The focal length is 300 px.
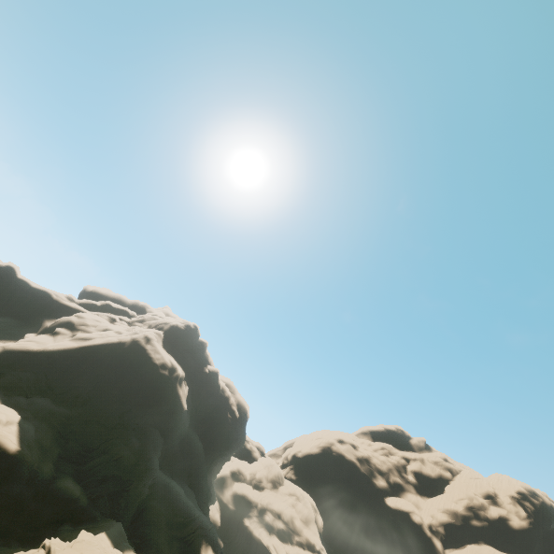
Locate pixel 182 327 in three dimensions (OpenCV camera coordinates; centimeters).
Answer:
(-1833, 1002, 5718)

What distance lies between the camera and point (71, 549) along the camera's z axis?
65.2 ft

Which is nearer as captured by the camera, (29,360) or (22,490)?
(22,490)

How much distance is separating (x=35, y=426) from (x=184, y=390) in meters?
20.8

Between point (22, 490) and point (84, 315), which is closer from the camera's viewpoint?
point (22, 490)

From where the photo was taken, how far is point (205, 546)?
125 ft

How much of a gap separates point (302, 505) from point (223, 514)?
1993cm

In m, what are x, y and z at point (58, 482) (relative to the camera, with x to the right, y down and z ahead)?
(-20.70, 19.54, 27.51)

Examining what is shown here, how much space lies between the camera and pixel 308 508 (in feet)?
248

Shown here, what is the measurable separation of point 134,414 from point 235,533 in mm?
55487

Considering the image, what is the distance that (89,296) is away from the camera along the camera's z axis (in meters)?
66.1

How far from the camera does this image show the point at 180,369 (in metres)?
47.8

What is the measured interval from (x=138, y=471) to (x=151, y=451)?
3205 mm

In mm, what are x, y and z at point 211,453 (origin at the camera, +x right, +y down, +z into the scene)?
(-12293, 33133, 54804)

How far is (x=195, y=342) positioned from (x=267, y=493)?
48.4 meters

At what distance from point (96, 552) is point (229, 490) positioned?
68317 millimetres

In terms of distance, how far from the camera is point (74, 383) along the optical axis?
3677 centimetres

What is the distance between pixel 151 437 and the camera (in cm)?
3895

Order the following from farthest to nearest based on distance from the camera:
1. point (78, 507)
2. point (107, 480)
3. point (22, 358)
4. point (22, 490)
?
1. point (22, 358)
2. point (107, 480)
3. point (78, 507)
4. point (22, 490)

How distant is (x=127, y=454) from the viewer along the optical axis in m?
34.3

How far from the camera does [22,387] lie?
31455mm

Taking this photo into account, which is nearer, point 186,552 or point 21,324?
point 186,552

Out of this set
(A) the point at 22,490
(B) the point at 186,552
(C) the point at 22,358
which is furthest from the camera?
(B) the point at 186,552
